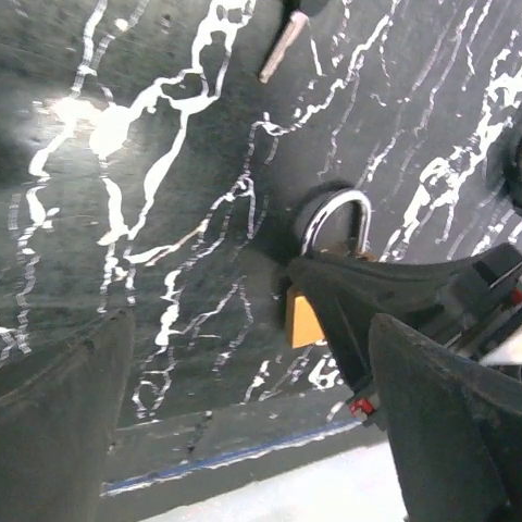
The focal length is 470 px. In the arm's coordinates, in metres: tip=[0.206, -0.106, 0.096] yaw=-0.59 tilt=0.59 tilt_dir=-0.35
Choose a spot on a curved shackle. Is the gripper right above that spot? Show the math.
Curved shackle: at (346, 196)
Going straight down, the gripper lands at: (141, 192)
Gap right in the image ~ 0.115 m
Gap up in the image ~ -0.039 m
Image right, in the arm's axes = (cos(yaw), sin(yaw)) = (cos(-0.59), sin(-0.59)) = (0.831, -0.556)
Image up, in the arm's axes = (-sin(yaw), cos(yaw)) = (0.556, 0.831)
Move = gap right * image right + gap up * image up = 0.115 * (0.831, -0.556) + (-0.039) * (0.556, 0.831) = (0.074, -0.096) m
Goal = tip + move = (0.206, -0.106) + (0.074, -0.096) = (0.280, -0.202) m
Length of the move = sqrt(0.074**2 + (-0.096)**2) = 0.121 m
Lined up (within 0.02 m)? 0.121 >= 0.02, so no
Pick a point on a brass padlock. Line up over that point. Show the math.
Brass padlock: at (303, 328)
Going straight down, the gripper lands at: (141, 192)
Gap right in the image ~ 0.087 m
Gap up in the image ~ -0.131 m
Image right, in the arm's axes = (cos(yaw), sin(yaw)) = (cos(-0.59), sin(-0.59)) = (0.831, -0.556)
Image up, in the arm's axes = (-sin(yaw), cos(yaw)) = (0.556, 0.831)
Move = gap right * image right + gap up * image up = 0.087 * (0.831, -0.556) + (-0.131) * (0.556, 0.831) = (-0.001, -0.157) m
Goal = tip + move = (0.206, -0.106) + (-0.001, -0.157) = (0.205, -0.263) m
Length of the move = sqrt((-0.001)**2 + (-0.157)**2) = 0.157 m
Lined up before the move (within 0.02 m)? 0.157 >= 0.02, so no
